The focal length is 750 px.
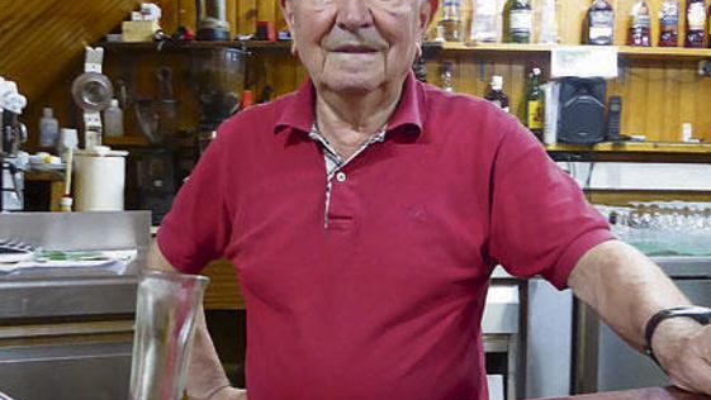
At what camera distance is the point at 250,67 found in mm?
3522

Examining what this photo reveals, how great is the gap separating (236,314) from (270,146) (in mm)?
2041

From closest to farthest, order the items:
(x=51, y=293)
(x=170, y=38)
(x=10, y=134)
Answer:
(x=51, y=293), (x=10, y=134), (x=170, y=38)

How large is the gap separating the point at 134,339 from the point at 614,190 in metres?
3.38

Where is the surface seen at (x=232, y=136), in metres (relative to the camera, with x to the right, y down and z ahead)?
(-0.25, -0.13, 1.54)

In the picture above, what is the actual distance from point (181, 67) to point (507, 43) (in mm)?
1510

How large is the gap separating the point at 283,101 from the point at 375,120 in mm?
212

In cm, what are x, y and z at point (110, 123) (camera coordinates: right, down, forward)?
(-109, -34, 338)

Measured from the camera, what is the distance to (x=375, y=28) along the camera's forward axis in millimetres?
1403

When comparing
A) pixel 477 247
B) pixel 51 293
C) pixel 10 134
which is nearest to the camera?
pixel 477 247

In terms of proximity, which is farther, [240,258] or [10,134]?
[10,134]

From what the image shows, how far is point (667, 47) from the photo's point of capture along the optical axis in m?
3.55

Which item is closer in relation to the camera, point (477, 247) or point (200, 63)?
point (477, 247)

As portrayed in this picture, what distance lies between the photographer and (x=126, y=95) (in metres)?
3.43

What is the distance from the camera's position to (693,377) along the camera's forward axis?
1.00 meters

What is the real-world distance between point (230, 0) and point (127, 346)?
2.11 meters

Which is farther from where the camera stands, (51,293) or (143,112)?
(143,112)

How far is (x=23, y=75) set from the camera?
3.14m

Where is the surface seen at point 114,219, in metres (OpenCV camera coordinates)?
(-0.80, 0.07, 2.51)

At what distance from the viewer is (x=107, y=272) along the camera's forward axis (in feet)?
6.42

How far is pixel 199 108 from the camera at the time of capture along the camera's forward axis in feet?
11.2

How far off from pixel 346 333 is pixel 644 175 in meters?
2.70

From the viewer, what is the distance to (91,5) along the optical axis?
3.05 meters
